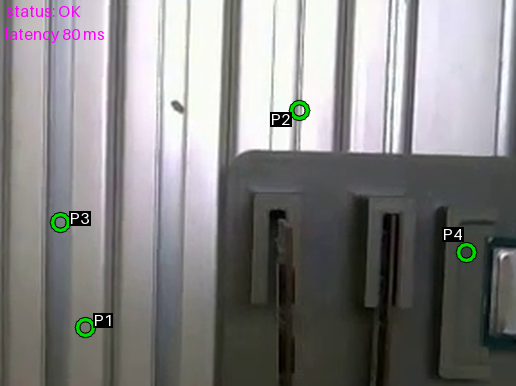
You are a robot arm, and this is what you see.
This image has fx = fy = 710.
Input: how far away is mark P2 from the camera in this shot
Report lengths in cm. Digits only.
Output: 25.3
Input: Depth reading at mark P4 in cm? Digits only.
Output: 23.9
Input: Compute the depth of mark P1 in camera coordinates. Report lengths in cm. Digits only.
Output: 25.1
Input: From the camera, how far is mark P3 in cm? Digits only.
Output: 25.1
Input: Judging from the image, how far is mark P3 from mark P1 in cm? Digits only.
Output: 3.9
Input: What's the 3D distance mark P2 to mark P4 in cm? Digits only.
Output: 7.5
